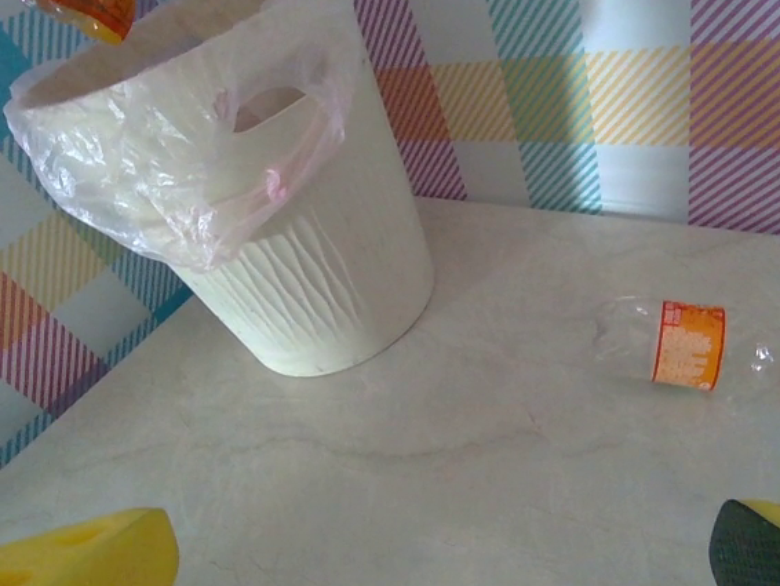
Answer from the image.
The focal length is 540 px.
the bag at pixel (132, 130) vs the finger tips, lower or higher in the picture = Higher
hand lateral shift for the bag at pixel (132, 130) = Left by 185 mm
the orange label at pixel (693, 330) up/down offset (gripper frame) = Down by 91 mm
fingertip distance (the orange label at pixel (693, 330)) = 329 mm
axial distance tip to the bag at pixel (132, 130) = 274 mm
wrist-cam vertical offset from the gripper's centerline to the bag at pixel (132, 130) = Up by 37 mm
